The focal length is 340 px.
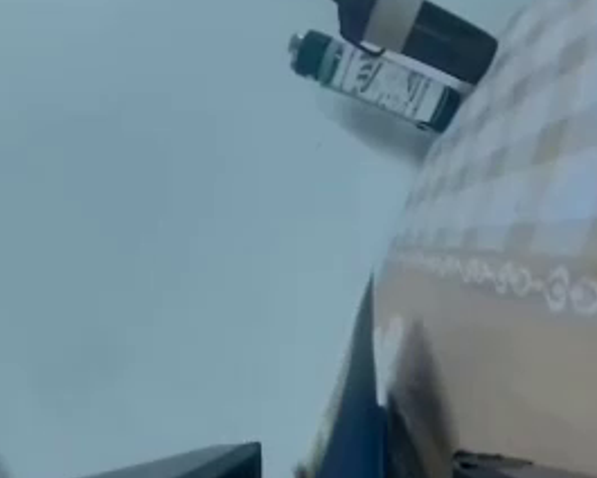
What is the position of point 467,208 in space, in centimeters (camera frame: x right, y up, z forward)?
(14.4, 2.9, 26.9)

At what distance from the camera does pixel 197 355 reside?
558 millimetres

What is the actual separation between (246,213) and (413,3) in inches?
14.81

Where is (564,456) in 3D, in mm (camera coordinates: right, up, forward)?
(95, -79, 84)

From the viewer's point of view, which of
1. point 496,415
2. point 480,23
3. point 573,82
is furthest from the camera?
point 480,23

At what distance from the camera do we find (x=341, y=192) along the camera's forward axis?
0.545m

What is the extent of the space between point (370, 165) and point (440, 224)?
24.1 centimetres

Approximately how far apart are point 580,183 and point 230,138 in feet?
1.672

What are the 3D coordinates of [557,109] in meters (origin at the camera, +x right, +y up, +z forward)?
(0.160, 0.088, 0.173)

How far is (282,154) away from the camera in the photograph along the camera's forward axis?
1.810 ft

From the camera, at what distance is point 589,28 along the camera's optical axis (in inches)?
6.11

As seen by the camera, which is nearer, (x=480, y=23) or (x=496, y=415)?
(x=496, y=415)

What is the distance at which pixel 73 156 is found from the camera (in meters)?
0.575

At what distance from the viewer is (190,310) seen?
0.559 metres

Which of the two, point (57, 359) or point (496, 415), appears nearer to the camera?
point (496, 415)

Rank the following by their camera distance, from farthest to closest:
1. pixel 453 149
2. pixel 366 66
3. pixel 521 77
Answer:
pixel 366 66 > pixel 453 149 > pixel 521 77

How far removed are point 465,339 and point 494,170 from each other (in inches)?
5.44

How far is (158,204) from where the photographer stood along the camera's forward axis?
0.564 meters

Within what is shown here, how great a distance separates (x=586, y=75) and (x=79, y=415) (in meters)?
0.869

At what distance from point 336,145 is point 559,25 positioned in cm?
37.5

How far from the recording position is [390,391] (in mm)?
288

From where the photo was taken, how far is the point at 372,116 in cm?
54.5

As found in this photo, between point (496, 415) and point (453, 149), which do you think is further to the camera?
point (453, 149)
